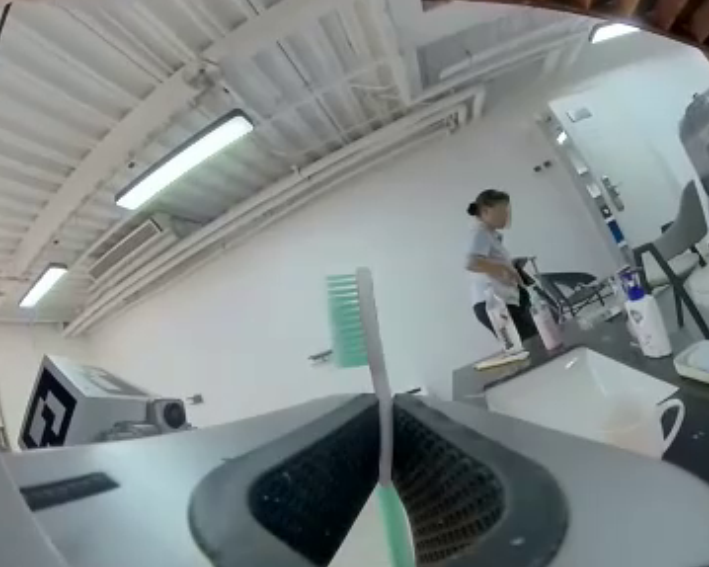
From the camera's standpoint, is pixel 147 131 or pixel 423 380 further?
pixel 423 380

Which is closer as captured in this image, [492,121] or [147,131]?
[147,131]

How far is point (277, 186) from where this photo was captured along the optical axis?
8.584ft

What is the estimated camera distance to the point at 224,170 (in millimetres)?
2548

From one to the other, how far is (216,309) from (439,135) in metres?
2.99

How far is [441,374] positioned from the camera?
100.08 inches

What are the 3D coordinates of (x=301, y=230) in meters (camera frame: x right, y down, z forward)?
(-0.543, -0.532, 2.977)

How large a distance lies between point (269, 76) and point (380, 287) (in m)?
1.94

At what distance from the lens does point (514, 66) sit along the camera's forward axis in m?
1.99

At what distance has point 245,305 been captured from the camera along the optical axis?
3138 millimetres

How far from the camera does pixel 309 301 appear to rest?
2.93m

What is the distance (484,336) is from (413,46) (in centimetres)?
234.2

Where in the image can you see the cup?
[650, 425]

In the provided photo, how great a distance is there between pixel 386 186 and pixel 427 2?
5.301 feet

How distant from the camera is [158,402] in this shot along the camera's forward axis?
0.601 ft

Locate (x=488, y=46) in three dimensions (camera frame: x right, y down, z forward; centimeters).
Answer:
(112.6, -203.7, 195.3)

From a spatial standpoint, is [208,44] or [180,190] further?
[180,190]

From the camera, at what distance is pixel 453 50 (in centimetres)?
192.8
